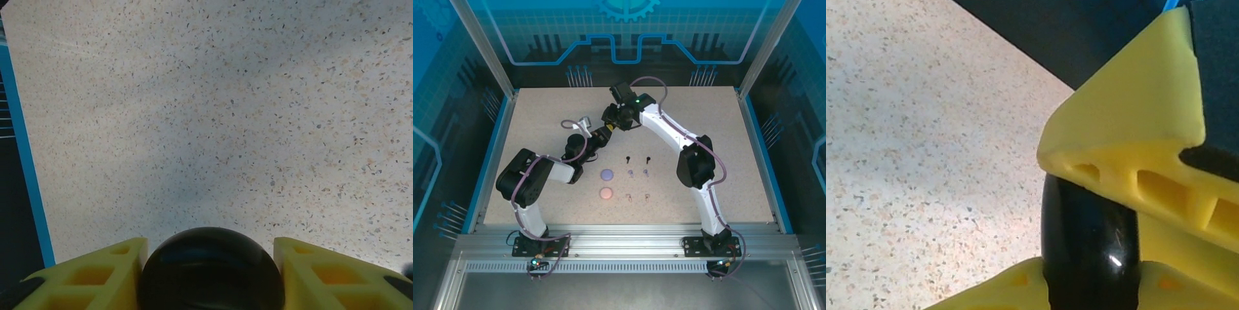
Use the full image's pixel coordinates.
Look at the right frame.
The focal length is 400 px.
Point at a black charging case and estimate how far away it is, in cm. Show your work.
Position in the image: (1090, 242)
Opposite edges: (1045, 265), (1139, 260)
Apparent span = √((1139 - 1045)² + (265 - 260)²) = 94 px
True span ≈ 1.8 cm
Depth = focal length × true span / apparent span = 400 × 1.8 / 94 = 7.7 cm
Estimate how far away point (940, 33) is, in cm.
37.8
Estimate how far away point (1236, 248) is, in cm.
7.0
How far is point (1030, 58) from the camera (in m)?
0.54
